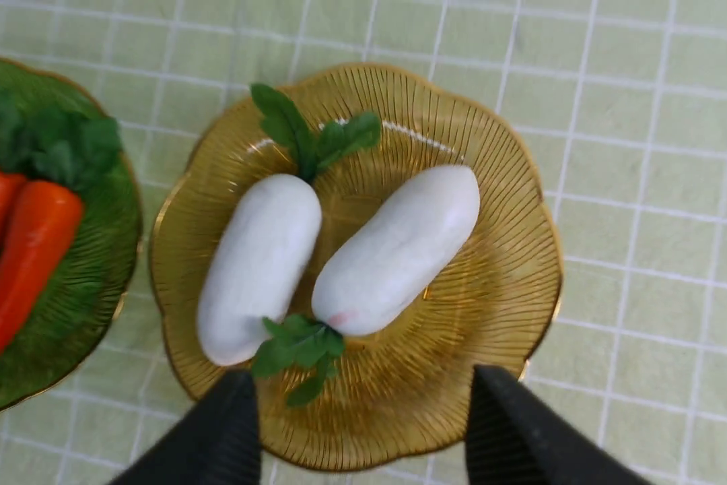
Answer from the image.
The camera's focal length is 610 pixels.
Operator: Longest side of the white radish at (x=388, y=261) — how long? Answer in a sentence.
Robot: It comes to about 11.9 centimetres.
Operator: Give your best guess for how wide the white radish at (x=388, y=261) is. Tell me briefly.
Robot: 4.9 centimetres
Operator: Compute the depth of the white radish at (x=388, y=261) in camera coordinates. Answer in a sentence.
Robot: The camera is 33.3 centimetres from the white radish at (x=388, y=261).
